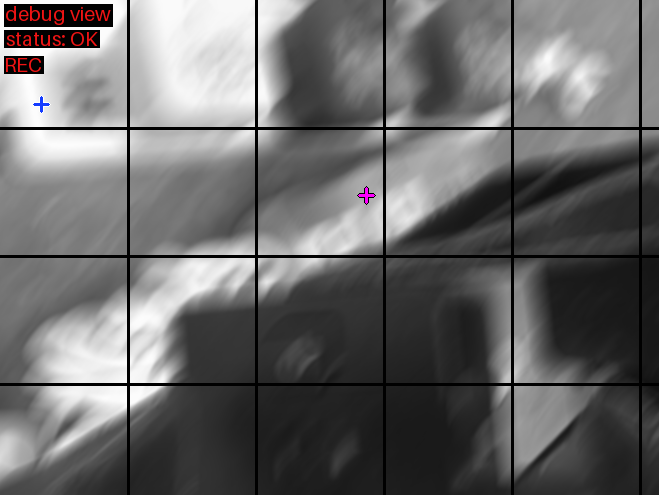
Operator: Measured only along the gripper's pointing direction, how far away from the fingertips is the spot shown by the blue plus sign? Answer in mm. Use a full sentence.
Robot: The forward offset of the spot shown by the blue plus sign from the gripper's fingertips along the approach axis is 210 mm.
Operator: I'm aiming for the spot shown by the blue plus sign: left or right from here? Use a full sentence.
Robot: To bring the tool in line with the spot shown by the blue plus sign, nudge it left.
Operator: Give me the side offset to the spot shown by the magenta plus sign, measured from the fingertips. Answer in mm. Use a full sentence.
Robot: The left/right gap between the gripper fingers and the spot shown by the magenta plus sign measures 12 mm to the left.
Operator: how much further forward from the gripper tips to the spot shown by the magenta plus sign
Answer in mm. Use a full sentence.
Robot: To be level with the spot shown by the magenta plus sign, the gripper must still advance 192 mm.
